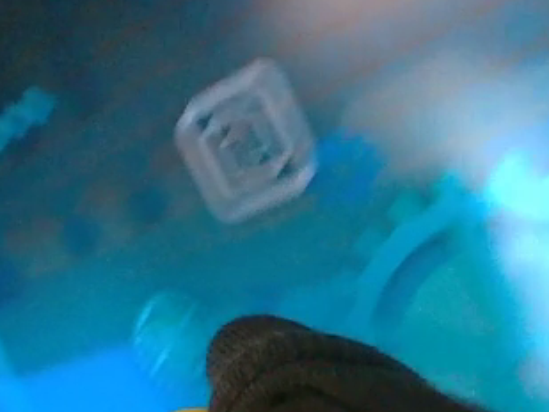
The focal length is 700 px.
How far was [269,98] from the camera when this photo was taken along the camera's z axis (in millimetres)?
492

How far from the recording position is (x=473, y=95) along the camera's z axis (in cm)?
43.0

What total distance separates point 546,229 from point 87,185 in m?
0.37

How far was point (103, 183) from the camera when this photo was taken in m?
0.59

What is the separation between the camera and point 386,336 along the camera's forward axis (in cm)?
51.0

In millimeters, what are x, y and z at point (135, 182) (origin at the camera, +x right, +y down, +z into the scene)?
(-115, -20, 571)

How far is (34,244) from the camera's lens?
64.9 centimetres

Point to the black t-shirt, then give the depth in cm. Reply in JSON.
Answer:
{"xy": [363, 396], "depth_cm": 9.1}

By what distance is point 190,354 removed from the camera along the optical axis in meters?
0.60

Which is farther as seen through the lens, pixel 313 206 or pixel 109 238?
pixel 109 238

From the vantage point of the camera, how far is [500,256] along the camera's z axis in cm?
45.4

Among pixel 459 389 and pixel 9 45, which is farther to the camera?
pixel 9 45

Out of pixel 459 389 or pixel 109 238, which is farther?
pixel 109 238

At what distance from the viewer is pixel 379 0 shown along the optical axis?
0.44 meters

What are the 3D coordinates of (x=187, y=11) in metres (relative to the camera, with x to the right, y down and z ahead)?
(-0.064, -0.142, 0.500)

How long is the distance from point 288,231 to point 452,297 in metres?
0.12

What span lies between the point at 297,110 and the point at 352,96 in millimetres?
42

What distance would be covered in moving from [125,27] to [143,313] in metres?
0.25
